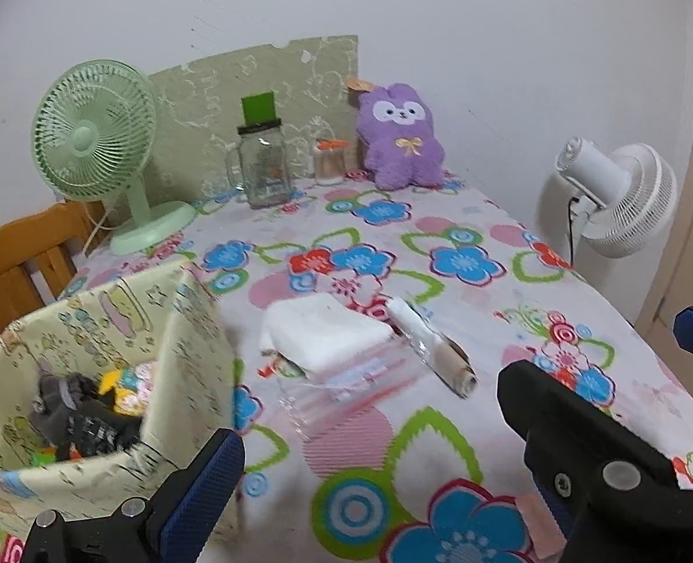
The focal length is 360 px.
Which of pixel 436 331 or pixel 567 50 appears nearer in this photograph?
pixel 436 331

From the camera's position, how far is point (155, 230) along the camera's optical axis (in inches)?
20.78

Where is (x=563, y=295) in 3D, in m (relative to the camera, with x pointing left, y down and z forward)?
(-0.211, 0.008, 0.306)

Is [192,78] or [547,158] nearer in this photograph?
[192,78]

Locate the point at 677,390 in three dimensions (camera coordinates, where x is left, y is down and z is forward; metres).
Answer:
(-0.268, 0.078, 0.188)

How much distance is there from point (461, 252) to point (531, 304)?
11.1cm

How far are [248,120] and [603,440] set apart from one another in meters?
0.575

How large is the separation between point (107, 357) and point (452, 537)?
0.272 m

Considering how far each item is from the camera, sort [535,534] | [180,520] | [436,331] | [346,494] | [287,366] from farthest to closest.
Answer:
[287,366] → [436,331] → [346,494] → [535,534] → [180,520]

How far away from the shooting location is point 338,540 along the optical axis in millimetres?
153

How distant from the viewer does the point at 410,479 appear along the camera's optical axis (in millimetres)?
180

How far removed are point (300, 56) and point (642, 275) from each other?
4.079 ft

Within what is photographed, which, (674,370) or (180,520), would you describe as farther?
(674,370)

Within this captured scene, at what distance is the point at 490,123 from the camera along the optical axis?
0.680m

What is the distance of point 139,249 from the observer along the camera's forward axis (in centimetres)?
51.6

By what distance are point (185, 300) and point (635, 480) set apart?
0.682 feet

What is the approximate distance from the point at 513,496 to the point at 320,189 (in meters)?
0.553

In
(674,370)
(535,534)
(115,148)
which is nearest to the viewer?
(535,534)

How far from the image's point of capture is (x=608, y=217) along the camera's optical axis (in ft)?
1.970

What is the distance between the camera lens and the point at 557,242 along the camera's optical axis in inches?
34.14

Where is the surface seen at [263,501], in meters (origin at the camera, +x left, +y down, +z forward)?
(0.052, 0.125, 0.176)

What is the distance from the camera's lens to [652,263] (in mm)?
925

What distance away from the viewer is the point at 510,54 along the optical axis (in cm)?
59.5
